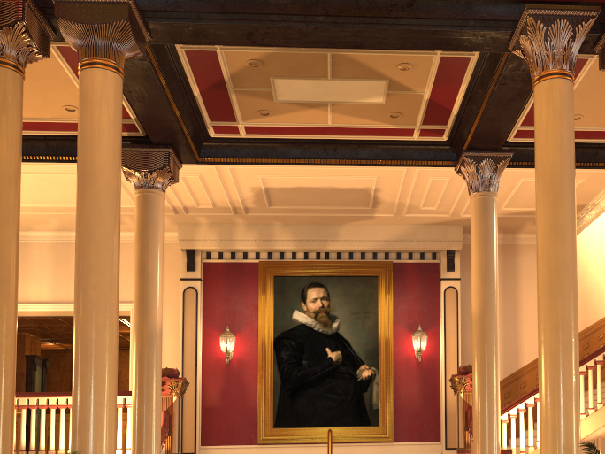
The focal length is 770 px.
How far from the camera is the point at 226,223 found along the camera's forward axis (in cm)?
1479

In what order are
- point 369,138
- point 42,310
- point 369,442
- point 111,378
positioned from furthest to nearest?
point 42,310
point 369,442
point 369,138
point 111,378

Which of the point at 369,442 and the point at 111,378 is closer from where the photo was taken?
the point at 111,378

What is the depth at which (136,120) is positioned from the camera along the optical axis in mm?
10261

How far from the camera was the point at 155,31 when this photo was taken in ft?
25.2

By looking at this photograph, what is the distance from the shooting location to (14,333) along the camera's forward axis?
21.9 feet

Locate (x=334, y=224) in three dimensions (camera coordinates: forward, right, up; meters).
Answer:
(14.74, 0.58, 0.04)

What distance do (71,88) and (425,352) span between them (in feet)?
25.8

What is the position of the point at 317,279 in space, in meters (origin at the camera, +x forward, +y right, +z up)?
(14.84, 0.26, -0.98)

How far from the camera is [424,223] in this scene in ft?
47.9

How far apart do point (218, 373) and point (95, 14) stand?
335 inches

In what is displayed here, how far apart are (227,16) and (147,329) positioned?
3.97m

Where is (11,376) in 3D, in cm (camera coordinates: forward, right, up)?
(655, -239, -124)

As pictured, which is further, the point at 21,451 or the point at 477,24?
the point at 21,451

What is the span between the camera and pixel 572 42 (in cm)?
704

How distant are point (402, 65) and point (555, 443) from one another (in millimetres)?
4517

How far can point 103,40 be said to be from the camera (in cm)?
719

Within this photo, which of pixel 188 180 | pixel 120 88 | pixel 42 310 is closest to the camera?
pixel 120 88

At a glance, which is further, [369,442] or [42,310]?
[42,310]

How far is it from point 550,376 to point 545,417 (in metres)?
0.35

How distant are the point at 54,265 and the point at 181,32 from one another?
8.81 meters

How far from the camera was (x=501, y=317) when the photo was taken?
14760mm

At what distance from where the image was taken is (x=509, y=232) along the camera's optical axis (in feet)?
49.4
